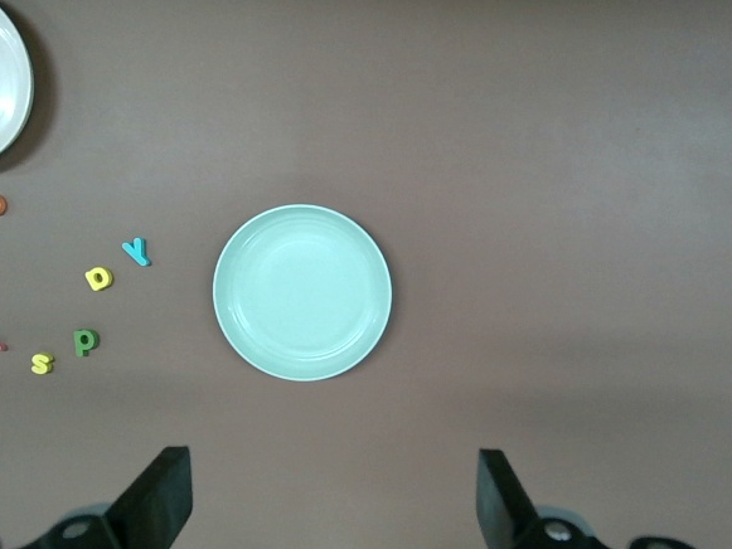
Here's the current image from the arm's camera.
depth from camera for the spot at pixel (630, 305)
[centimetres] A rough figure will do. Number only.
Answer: 56
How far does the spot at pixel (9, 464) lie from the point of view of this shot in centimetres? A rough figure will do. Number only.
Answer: 61
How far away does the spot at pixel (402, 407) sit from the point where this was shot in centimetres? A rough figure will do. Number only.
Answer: 58
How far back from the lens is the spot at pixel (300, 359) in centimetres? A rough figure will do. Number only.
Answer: 57
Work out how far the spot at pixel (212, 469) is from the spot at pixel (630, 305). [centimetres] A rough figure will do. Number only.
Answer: 54
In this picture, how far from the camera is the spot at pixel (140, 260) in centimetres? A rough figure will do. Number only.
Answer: 57
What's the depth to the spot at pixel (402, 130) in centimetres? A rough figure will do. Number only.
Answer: 54
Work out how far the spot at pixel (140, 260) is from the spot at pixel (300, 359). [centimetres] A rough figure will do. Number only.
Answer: 22
